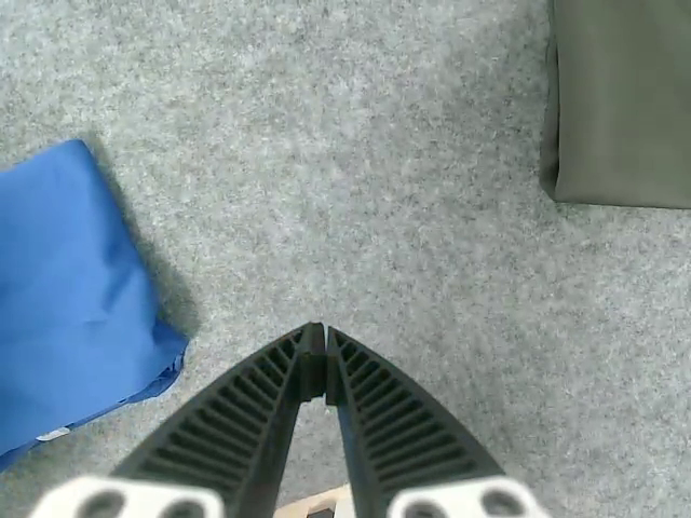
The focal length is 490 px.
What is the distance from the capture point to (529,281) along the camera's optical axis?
254mm

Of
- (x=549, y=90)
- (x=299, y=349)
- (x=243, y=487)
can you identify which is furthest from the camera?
(x=549, y=90)

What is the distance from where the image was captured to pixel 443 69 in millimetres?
255

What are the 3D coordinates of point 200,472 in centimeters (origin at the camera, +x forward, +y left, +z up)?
(8.2, 2.6, -3.6)

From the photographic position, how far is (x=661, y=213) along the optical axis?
0.249 meters

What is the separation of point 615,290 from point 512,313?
0.053 m

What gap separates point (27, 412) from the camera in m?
0.259

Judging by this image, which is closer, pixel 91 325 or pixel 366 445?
pixel 366 445

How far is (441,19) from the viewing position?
0.254 meters

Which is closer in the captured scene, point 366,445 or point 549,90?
point 366,445

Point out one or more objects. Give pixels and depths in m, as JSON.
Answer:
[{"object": "folded olive shirt", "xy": [621, 97], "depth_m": 0.237}, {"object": "blue shirt", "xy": [65, 292], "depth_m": 0.257}]

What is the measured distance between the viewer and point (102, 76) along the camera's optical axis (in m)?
0.271

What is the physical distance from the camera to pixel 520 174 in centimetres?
25.3

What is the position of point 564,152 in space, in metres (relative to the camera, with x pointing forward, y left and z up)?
(0.238, -0.101, 0.052)

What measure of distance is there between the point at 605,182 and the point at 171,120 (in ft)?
0.747

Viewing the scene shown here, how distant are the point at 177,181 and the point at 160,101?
45mm

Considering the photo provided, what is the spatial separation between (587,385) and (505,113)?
5.78 inches

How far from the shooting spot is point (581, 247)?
0.826 ft
